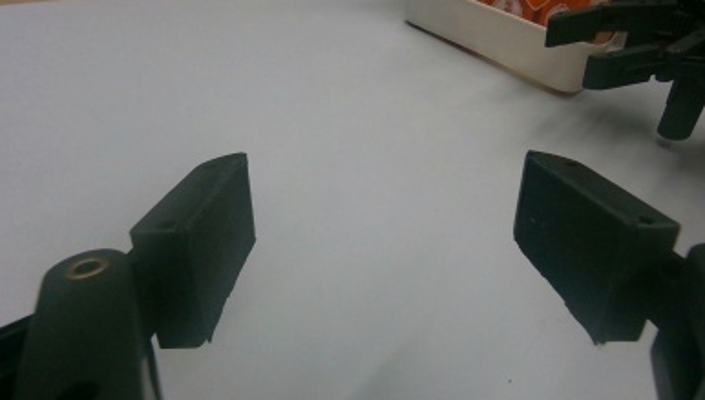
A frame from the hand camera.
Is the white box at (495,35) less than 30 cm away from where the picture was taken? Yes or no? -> no
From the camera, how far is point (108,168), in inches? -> 8.3 in.
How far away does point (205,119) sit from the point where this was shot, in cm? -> I'd say 25.9 cm.
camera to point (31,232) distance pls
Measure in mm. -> 176 mm.
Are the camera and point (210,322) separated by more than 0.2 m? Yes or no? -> no
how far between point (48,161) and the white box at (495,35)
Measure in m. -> 0.375 m
